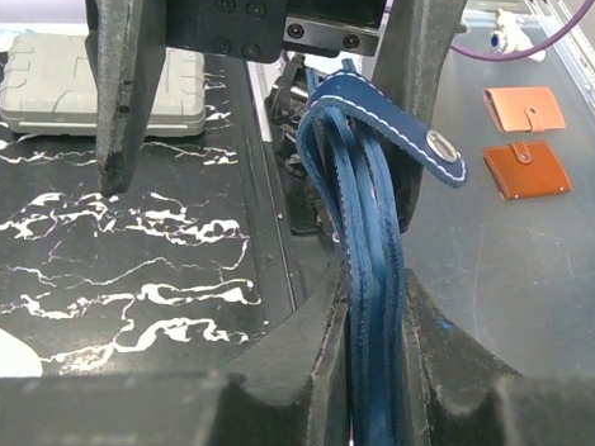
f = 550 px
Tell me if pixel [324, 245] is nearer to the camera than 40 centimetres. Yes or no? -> No.
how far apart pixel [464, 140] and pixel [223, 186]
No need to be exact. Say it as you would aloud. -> Thirty-two centimetres.
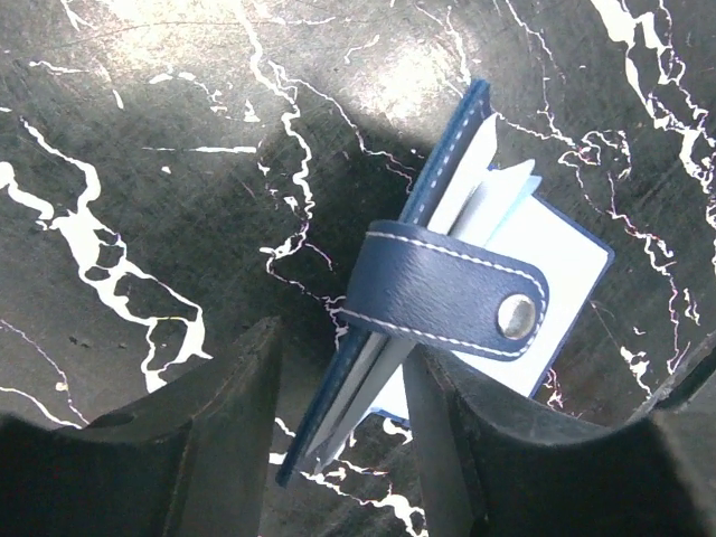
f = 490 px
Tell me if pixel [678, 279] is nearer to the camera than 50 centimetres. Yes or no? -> Yes.
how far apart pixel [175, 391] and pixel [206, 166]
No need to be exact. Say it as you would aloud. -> Eight centimetres.
